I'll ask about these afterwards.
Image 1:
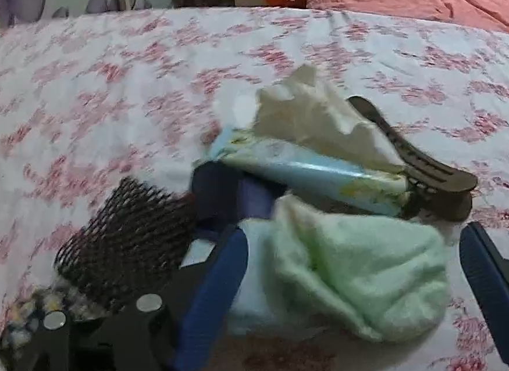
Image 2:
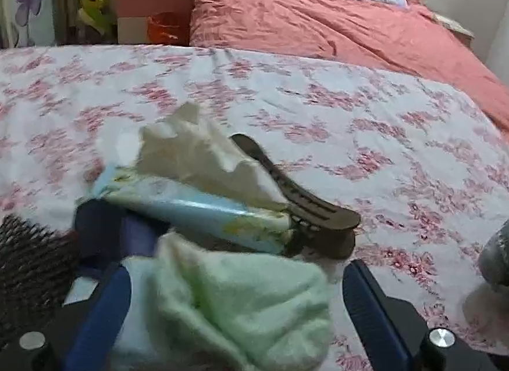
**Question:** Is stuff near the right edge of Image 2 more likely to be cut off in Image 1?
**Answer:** yes

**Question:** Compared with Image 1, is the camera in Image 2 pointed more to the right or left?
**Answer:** right

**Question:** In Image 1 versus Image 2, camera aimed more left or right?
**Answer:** left

